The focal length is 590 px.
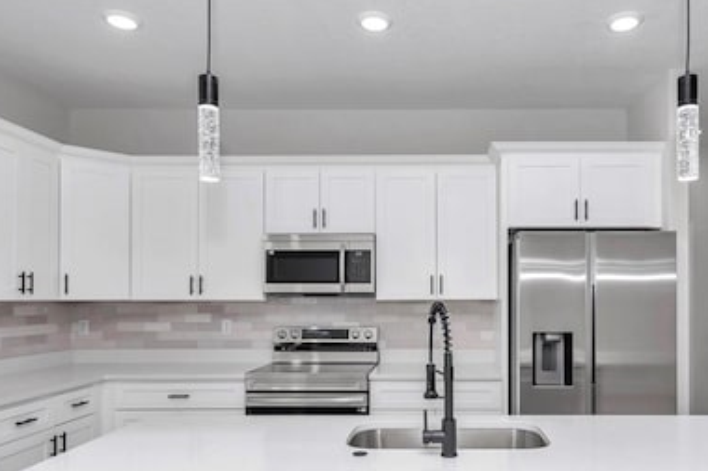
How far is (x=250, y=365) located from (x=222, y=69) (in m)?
1.96

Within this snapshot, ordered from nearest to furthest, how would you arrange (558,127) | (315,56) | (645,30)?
1. (645,30)
2. (315,56)
3. (558,127)

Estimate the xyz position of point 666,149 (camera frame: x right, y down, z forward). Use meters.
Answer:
(1.93, -0.53, 3.45)

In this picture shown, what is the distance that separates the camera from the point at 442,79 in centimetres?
374

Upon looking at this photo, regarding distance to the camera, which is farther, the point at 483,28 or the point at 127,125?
the point at 127,125

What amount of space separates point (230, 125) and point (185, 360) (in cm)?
174

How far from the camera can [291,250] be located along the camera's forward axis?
3.98 m

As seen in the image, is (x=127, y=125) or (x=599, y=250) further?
(x=127, y=125)

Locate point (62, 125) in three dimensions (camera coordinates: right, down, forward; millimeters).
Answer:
(-2069, -773, 4677)

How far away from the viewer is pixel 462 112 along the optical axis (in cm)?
435

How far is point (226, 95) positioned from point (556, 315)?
104 inches

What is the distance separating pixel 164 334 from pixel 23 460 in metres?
1.47

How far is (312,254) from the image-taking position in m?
3.95

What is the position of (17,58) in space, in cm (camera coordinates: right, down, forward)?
(-190, -100, 380)

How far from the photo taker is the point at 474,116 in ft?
14.2

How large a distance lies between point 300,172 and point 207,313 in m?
1.26

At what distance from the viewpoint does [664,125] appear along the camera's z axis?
11.4ft

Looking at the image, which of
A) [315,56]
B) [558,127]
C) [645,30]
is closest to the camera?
[645,30]

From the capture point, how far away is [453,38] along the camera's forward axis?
316cm

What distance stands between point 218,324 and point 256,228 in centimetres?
83

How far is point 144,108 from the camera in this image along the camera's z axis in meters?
4.66

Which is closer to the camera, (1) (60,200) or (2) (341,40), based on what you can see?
(2) (341,40)

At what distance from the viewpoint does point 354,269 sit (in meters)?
3.89
